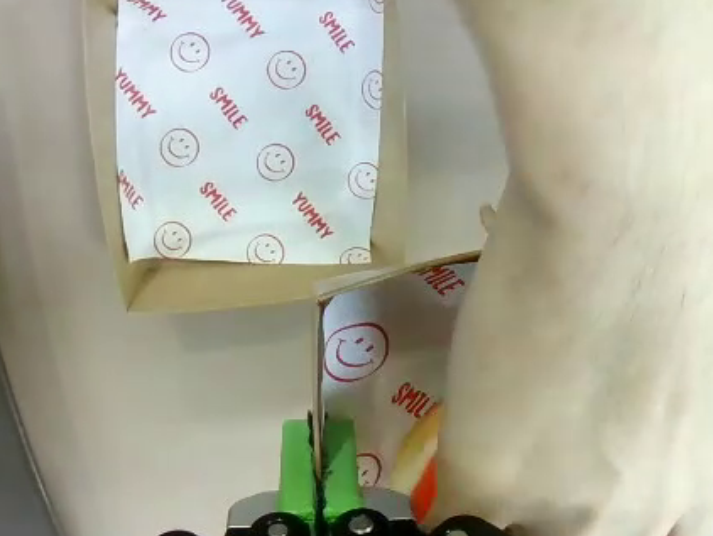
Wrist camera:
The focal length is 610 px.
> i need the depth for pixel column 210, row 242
Pixel column 210, row 242 sits about 0.286 meters away.
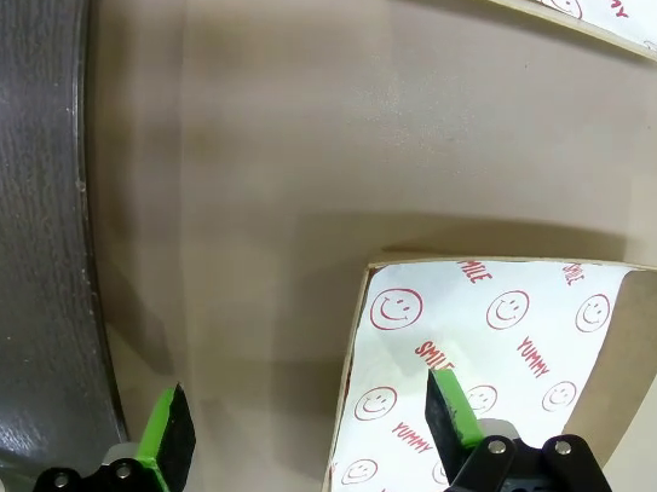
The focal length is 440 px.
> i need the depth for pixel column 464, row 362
Pixel column 464, row 362 sits about 0.161 meters away.
